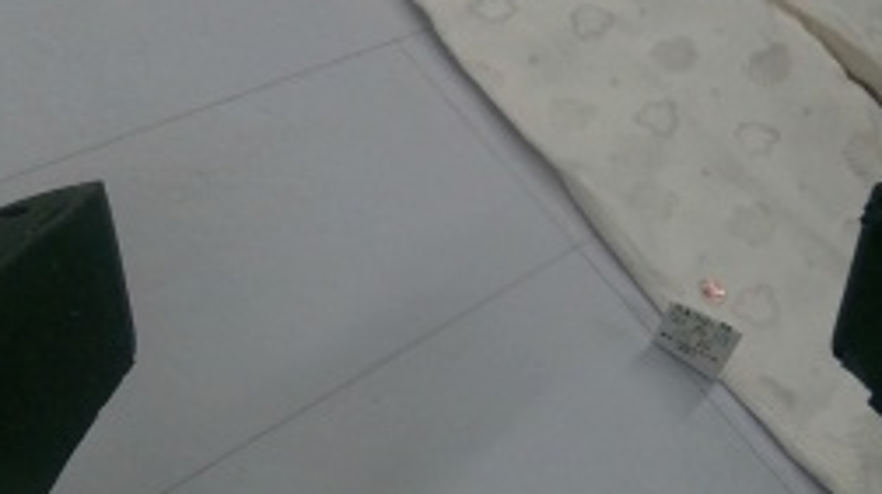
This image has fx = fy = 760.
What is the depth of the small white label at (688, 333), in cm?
18.8
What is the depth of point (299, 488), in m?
0.169
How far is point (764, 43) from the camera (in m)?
0.276
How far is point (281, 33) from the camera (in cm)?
24.1
